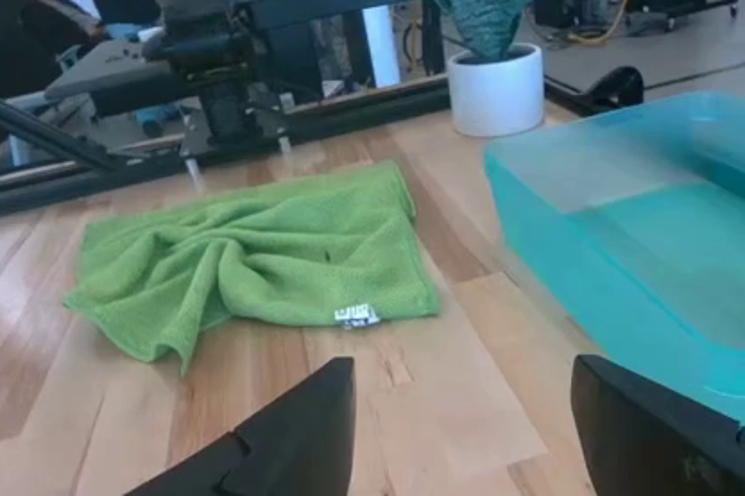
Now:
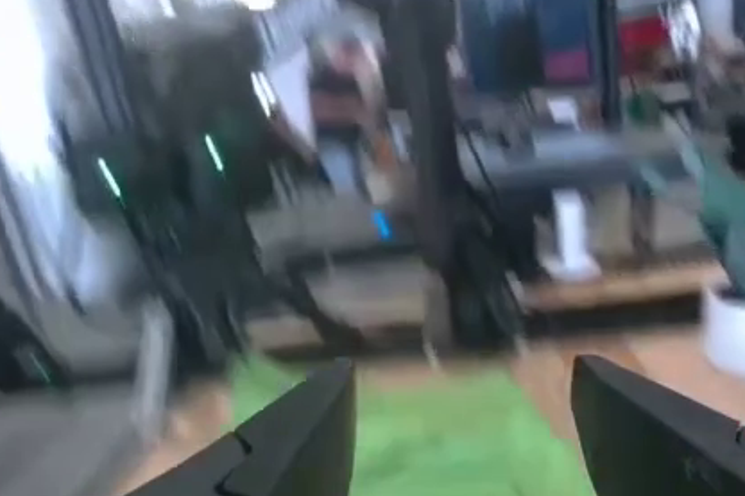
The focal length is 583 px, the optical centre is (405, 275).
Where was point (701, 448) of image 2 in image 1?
on the gripper
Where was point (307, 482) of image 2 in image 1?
on the gripper
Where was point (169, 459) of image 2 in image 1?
out of view
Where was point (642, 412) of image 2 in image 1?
on the gripper
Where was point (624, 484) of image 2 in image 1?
on the gripper
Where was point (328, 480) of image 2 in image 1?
on the gripper
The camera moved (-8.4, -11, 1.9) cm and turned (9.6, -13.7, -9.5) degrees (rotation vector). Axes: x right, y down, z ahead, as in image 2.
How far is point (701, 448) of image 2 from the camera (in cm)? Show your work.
In image 1: it moves with the camera, so can't triangulate
Depth ≈ 6.8 cm
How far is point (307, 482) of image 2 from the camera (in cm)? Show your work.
In image 1: it moves with the camera, so can't triangulate
Depth ≈ 7.2 cm
